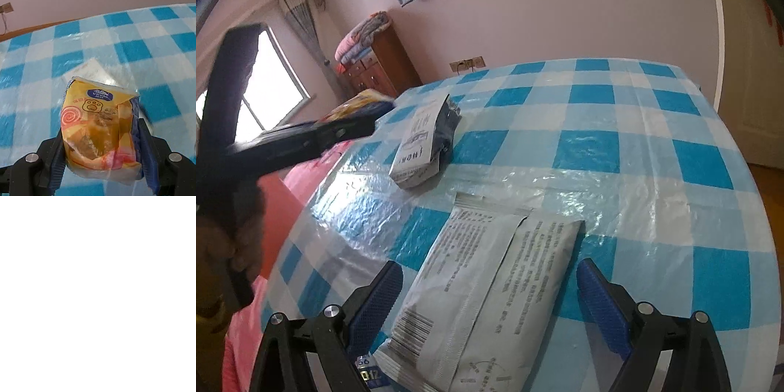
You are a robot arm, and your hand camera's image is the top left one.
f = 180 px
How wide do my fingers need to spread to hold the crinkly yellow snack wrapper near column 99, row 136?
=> 4.2 centimetres, roughly.
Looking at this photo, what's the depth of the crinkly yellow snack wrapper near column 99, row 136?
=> Depth: 9.3 centimetres.
